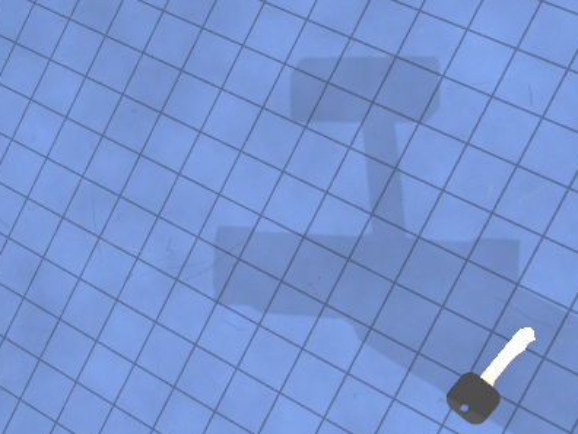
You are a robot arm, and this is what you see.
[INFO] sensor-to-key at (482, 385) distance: 340 mm.
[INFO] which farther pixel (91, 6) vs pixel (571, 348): Pixel (91, 6).
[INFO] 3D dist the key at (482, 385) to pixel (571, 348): 45 mm.
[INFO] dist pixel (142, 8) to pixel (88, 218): 125 mm.
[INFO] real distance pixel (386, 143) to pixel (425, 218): 44 mm.
